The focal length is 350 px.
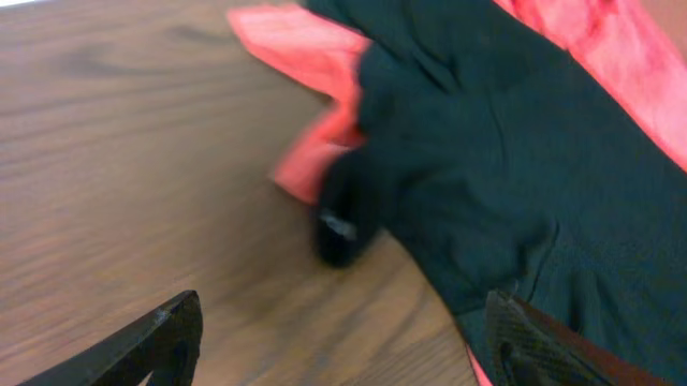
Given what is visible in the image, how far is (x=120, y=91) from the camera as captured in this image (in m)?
0.247

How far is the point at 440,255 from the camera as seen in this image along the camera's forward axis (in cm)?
21.3

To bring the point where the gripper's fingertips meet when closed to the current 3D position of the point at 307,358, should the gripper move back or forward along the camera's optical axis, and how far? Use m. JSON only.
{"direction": "forward", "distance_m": 0.092}

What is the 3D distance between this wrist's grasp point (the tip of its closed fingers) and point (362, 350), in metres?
0.111

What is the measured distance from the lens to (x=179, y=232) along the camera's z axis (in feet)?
0.685

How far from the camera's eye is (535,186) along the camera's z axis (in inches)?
8.75

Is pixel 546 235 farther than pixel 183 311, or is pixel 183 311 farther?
pixel 546 235

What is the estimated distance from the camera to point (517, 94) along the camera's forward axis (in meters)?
0.242

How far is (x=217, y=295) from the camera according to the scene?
0.196 m

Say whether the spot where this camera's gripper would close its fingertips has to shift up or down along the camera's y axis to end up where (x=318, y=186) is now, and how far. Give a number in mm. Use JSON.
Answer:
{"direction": "up", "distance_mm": 38}

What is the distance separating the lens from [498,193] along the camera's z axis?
217 mm

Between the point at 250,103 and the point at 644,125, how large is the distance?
0.988 ft

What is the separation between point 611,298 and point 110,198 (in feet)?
1.014

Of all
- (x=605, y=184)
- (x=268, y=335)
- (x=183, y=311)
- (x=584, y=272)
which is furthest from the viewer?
(x=605, y=184)

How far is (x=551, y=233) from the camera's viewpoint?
21.6 cm

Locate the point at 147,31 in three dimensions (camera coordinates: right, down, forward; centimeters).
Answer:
(-15.3, -12.7, 27.4)

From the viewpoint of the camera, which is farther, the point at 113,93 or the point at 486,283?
the point at 113,93

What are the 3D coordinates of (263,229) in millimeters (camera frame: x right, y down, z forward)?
(-47, 24, 215)

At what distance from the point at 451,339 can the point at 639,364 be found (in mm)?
102

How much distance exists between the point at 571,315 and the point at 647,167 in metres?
0.125

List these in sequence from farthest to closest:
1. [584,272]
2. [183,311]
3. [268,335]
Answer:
[584,272], [268,335], [183,311]

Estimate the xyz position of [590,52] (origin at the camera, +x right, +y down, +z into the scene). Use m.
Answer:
(0.211, -0.117, 0.290)

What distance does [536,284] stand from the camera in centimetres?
20.4

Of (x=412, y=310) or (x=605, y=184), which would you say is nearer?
(x=412, y=310)

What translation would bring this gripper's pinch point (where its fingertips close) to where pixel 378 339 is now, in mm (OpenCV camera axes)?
(22, 48, 100)

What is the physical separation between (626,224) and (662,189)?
4.3 centimetres

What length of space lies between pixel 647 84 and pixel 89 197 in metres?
0.425
